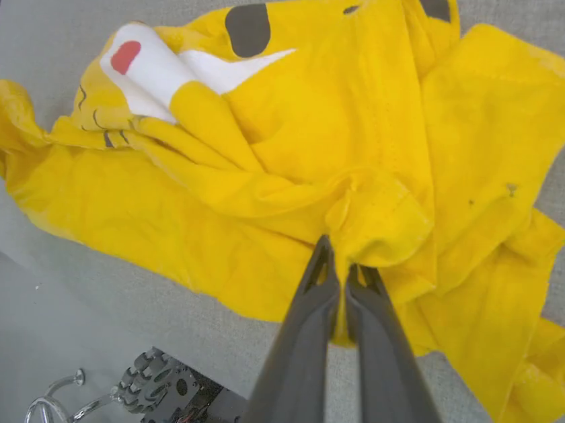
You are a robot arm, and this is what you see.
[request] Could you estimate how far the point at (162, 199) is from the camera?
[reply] It's roughly 21.7 cm from the lens.
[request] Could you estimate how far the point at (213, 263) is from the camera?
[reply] It's roughly 18.8 cm from the lens.
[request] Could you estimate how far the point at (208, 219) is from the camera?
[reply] It's roughly 19.3 cm from the lens.
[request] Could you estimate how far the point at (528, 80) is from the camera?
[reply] It's roughly 9.3 cm from the lens.
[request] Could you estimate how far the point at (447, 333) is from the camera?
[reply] It's roughly 11.4 cm from the lens.
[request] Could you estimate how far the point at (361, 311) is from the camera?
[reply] It's roughly 7.2 cm from the lens.
